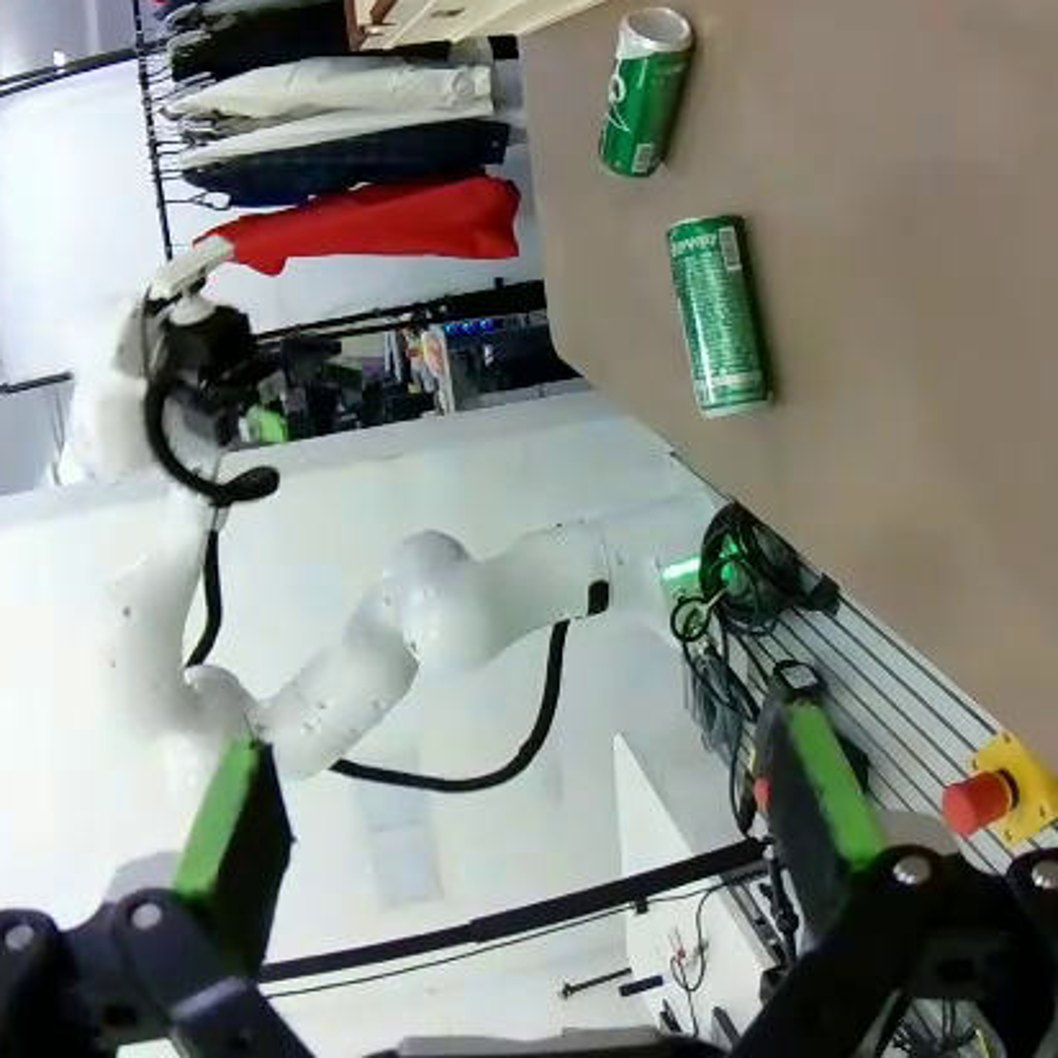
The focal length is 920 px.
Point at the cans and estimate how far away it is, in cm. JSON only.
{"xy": [643, 91], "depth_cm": 63.1}
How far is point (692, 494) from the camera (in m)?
1.120
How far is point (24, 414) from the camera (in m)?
3.639
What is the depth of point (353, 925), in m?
2.516
